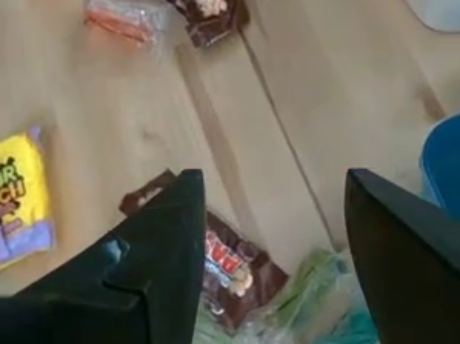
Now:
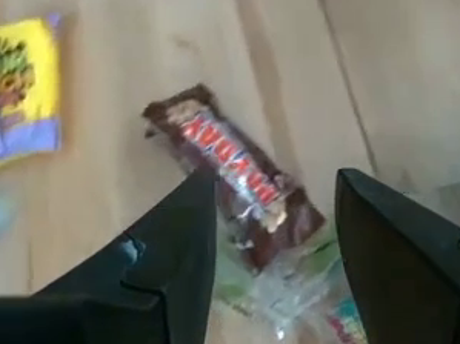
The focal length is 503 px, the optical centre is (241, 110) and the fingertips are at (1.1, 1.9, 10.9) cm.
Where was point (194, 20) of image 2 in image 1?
[155, 114]
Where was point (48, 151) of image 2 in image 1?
[45, 249]
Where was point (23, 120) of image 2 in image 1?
[22, 225]
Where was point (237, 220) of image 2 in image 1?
[209, 290]
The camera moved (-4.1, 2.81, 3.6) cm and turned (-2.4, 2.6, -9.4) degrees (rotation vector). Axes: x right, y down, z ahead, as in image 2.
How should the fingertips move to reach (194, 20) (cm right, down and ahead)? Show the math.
Same point in image 1: (155, 114)
Lens distortion: small
Corrected for the turn = (155, 114) rotated by (2.4, -2.6, 9.4) degrees = (134, 77)
Shift in x = 134 - 194 = -60 px
Pixels from centre = 134 - 241 = -107 px
Depth = (focal length * move right - pixels from centre * move ahead) / shift = (503 * (-4.1) - (-107) * 3.6) / (-60) = (-2062.3 - (-385.2)) / (-60) = -1677.1 / (-60) = 28.0 cm
Right of the camera = (x - centre x) * depth / focal length = (194 - 241) * 28.0 / 503 = -2.6 cm
Down from the camera = (y - centre y) * depth / focal length = (20 - 110) * 28.0 / 503 = -5.0 cm
From the fingertips = (right, down, depth) - fingertips = (-2.6, -5.0, 28.0) - (1.1, 1.9, 10.9) = (-3.7, -6.9, 17.1) cm
Is that point where the fingertips would close? no
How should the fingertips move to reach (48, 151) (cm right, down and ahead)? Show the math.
Same point in image 1: (45, 249)
Lens distortion: small
Corrected for the turn = (45, 249) rotated by (2.4, -2.6, 9.4) degrees = (2, 193)
Shift in x = 2 - 48 = -46 px
Pixels from centre = 2 - 241 = -239 px
Depth = (focal length * move right - pixels from centre * move ahead) / shift = (503 * (-4.1) - (-239) * 3.6) / (-46) = (-2062.3 - (-860.4)) / (-46) = -1201.9 / (-46) = 26.1 cm
Right of the camera = (x - centre x) * depth / focal length = (48 - 241) * 26.1 / 503 = -10.0 cm
Down from the camera = (y - centre y) * depth / focal length = (151 - 110) * 26.1 / 503 = 2.1 cm
From the fingertips = (right, down, depth) - fingertips = (-10.0, 2.1, 26.1) - (1.1, 1.9, 10.9) = (-11.1, 0.2, 15.2) cm
Is that point where the fingertips would close? no
